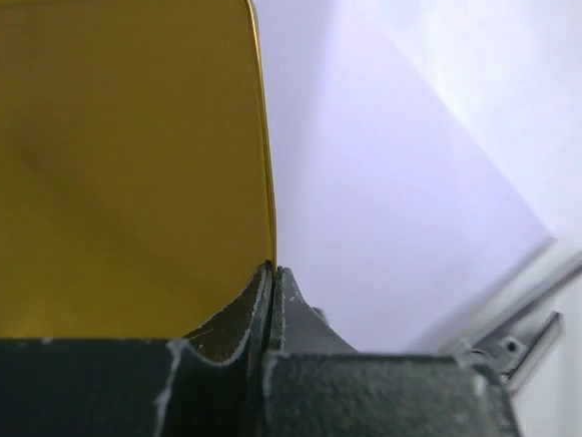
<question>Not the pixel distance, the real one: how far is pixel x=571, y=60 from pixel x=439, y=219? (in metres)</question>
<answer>My estimate is 0.457 metres.</answer>
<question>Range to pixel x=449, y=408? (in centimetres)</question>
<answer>Estimated at 3.0 centimetres.</answer>
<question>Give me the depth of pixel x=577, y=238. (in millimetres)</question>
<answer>It's 954 millimetres away.</answer>
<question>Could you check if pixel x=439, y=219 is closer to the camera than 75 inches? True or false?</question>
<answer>true</answer>
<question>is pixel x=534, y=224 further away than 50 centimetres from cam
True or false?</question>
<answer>true</answer>
